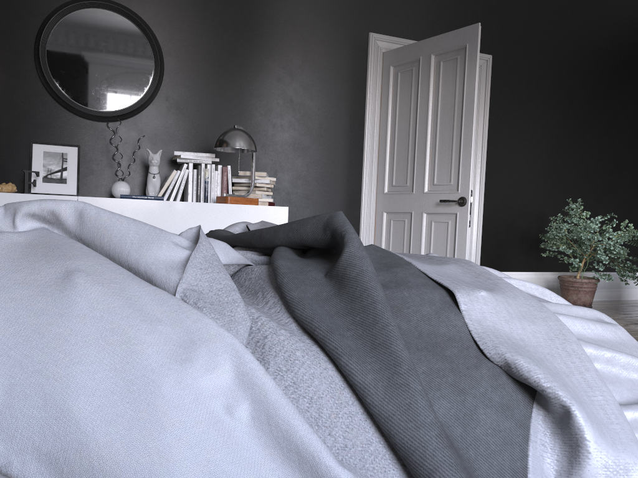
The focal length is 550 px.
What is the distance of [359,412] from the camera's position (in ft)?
2.65

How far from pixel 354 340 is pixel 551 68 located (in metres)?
5.97

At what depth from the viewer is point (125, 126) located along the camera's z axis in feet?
14.2

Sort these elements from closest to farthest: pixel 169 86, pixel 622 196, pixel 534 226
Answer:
1. pixel 169 86
2. pixel 534 226
3. pixel 622 196

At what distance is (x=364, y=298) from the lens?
36.6 inches

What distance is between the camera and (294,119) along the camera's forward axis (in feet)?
16.0

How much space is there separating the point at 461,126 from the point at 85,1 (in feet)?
9.94

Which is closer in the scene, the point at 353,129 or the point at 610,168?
the point at 353,129

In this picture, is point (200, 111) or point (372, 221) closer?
point (200, 111)

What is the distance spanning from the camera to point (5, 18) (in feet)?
13.1

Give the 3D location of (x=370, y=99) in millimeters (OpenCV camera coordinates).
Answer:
(474, -1391, 5093)

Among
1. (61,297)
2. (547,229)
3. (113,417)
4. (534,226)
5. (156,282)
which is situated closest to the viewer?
(113,417)

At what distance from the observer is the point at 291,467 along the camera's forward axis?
28.6 inches

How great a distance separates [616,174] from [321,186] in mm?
3691

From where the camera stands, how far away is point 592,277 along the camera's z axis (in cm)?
542

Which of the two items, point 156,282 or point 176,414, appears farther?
point 156,282

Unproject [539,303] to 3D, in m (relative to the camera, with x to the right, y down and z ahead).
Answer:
(0.43, 0.10, 1.08)

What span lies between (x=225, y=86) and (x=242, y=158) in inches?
24.0

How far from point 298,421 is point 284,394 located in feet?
0.16

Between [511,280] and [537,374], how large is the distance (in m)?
0.47

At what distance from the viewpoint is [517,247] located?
5901mm

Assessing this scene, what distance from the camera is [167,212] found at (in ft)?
12.7

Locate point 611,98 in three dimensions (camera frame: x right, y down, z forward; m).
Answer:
(3.32, -1.72, 6.27)
